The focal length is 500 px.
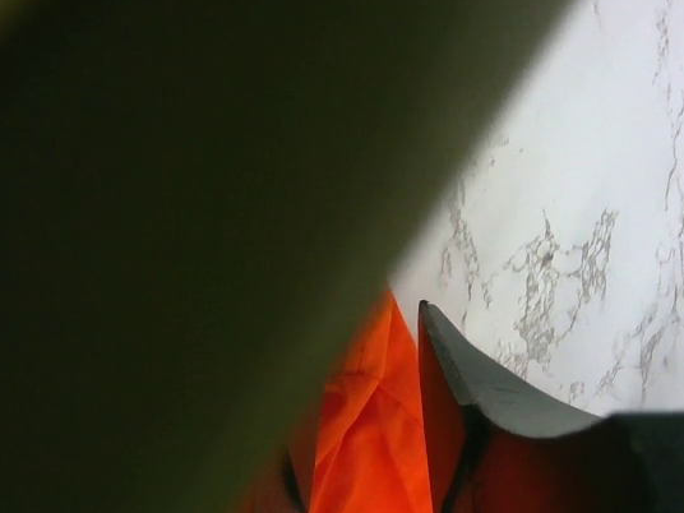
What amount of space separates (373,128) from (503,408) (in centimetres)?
14.1

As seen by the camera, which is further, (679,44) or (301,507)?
(679,44)

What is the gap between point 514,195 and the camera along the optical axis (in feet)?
0.753

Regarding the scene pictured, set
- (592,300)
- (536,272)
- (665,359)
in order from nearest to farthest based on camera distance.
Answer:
(536,272) → (592,300) → (665,359)

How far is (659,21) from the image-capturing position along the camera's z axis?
0.855ft

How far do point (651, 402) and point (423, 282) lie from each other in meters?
0.194

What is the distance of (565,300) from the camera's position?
252 millimetres

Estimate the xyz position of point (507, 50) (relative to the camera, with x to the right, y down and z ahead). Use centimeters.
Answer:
(7.4, -9.2, 21.8)

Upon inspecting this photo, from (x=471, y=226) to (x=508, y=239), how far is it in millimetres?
24

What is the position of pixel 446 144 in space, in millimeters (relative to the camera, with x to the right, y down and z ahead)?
(44, -48, 210)

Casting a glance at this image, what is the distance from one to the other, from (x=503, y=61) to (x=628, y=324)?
16.8 cm

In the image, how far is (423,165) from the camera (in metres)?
0.206

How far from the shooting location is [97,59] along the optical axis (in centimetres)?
14.3

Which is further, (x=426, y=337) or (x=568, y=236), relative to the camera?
(x=568, y=236)

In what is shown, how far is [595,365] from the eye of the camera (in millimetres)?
268

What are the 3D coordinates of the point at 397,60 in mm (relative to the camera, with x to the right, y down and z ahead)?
(22, -77, 194)

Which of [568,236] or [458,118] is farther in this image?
[568,236]

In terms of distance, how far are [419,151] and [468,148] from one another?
0.026 m

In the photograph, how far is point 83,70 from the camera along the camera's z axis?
0.465 ft

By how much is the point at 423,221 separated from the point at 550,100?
92 mm

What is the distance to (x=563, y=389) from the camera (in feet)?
0.852

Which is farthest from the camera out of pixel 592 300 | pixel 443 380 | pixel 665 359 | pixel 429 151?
pixel 665 359

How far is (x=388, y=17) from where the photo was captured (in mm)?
192
